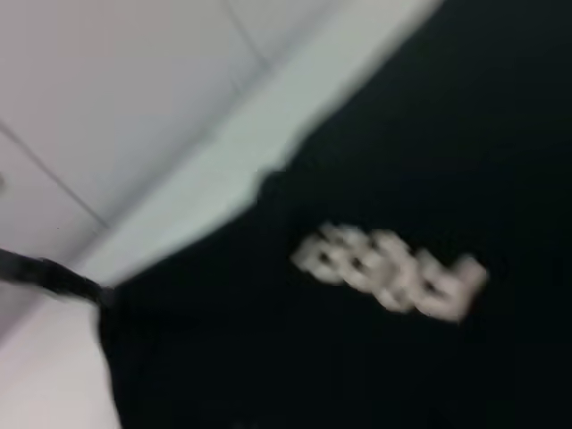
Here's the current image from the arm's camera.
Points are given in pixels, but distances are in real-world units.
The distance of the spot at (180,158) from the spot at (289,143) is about 0.282 m.
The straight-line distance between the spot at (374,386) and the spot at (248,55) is 0.753 m.
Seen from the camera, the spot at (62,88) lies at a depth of 0.821 m.
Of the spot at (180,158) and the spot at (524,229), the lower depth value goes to the spot at (524,229).
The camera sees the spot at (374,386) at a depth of 0.352 m.
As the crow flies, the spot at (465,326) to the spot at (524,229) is 0.087 m.
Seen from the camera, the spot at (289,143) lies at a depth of 0.733 m.
